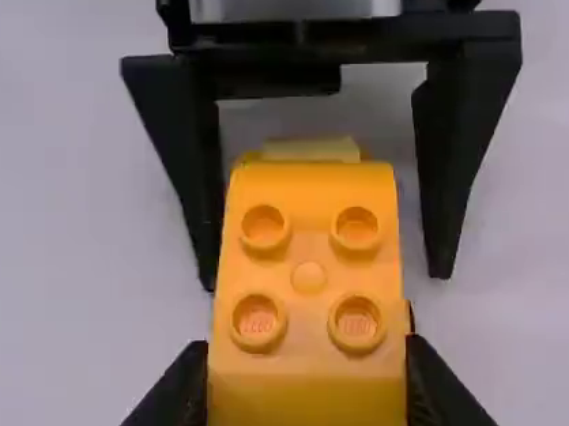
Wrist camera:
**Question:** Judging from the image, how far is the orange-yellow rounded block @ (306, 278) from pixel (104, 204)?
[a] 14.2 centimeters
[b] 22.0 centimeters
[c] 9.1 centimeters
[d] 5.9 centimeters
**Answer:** a

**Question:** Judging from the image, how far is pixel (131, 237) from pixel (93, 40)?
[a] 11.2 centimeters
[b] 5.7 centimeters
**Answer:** a

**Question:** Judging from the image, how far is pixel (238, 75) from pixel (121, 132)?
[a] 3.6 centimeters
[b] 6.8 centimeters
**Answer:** b

